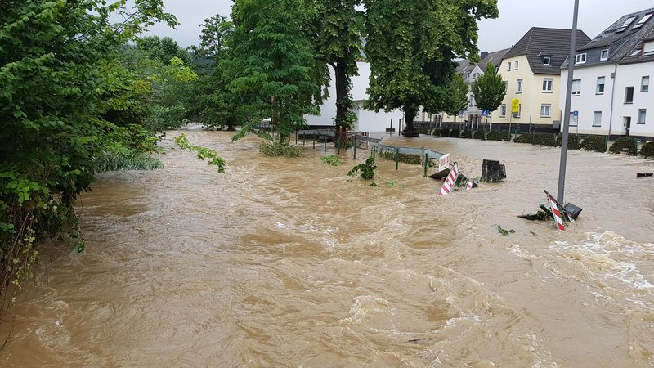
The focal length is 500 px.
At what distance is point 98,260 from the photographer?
26.9ft

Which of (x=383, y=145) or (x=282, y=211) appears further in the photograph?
(x=383, y=145)

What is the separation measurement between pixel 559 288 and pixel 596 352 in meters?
2.01

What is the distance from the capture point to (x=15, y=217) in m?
5.88

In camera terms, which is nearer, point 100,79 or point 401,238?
point 100,79

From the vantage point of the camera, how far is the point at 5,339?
536 cm

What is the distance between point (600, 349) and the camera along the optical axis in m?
5.50

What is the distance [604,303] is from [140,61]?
28.3ft

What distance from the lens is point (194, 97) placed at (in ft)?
180

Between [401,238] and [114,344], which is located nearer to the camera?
[114,344]

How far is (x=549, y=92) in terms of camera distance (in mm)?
54531

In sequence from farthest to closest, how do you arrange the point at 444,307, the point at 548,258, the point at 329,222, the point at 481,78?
the point at 481,78 → the point at 329,222 → the point at 548,258 → the point at 444,307

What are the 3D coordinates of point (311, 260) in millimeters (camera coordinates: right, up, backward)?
(-260, -1316, -8641)

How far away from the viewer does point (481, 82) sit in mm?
55312

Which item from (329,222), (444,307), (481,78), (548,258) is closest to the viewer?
(444,307)

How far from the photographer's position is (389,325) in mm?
6059

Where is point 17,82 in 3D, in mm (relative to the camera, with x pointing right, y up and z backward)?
(-2933, 965, -4758)

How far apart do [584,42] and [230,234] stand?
55368 millimetres

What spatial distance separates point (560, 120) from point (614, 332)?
51.1 meters

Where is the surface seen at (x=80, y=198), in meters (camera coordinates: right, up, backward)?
(-6.17, -0.36, -12.56)

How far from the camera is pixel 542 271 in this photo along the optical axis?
26.6 feet

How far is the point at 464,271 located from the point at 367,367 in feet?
11.9

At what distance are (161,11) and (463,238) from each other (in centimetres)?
708
